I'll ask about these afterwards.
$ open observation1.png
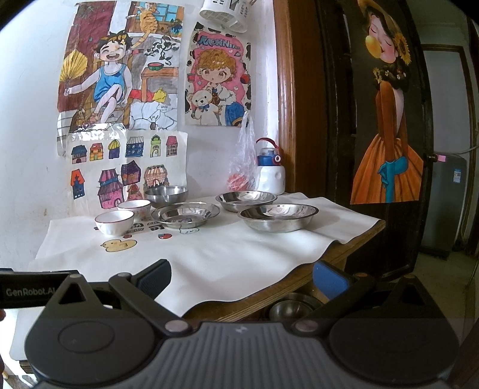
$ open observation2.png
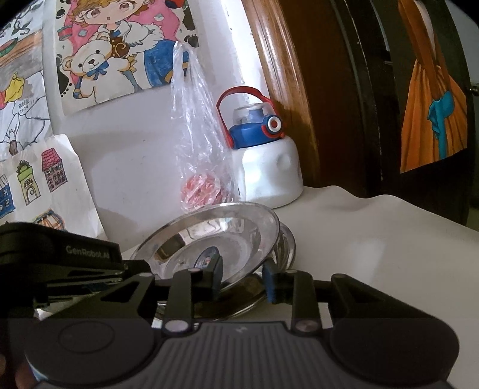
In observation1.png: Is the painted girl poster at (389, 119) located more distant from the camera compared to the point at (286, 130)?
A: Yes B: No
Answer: A
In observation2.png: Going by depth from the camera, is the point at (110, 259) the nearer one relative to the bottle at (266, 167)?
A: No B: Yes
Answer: B
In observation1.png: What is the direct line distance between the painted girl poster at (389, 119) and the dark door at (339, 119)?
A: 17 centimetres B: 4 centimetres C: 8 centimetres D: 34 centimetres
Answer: D
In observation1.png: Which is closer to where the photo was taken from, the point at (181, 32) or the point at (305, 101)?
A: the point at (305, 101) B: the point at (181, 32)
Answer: B
